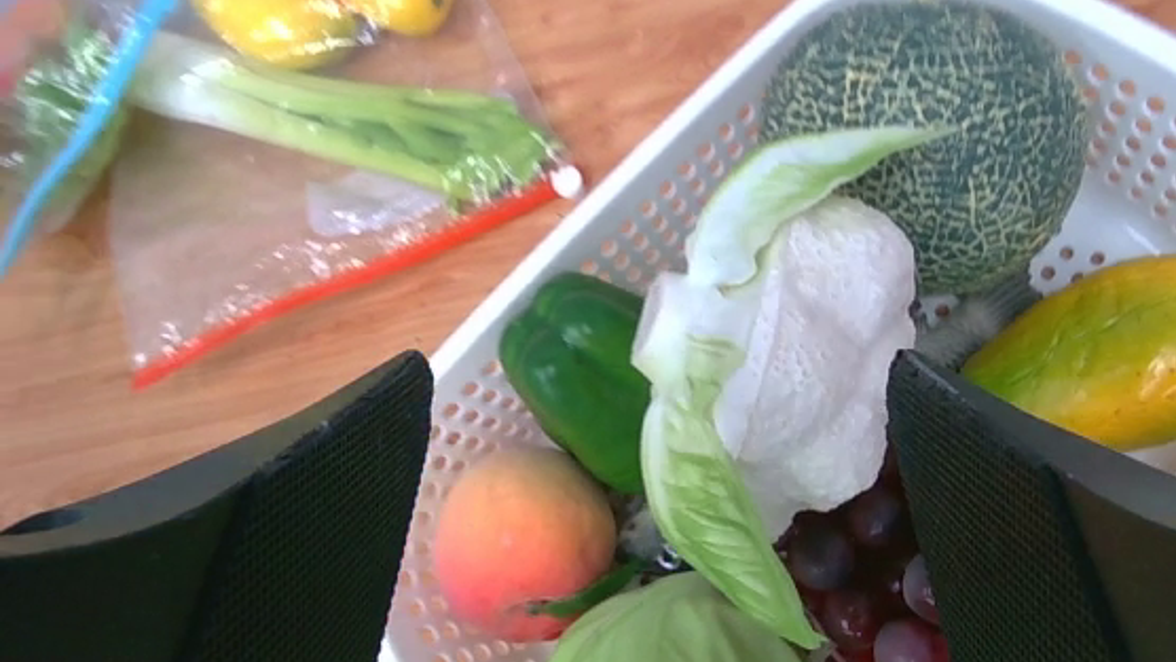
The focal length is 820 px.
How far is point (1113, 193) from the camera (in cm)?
34.2
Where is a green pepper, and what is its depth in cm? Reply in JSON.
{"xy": [565, 350], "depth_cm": 29.6}
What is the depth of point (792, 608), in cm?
21.7
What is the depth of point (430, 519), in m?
0.34
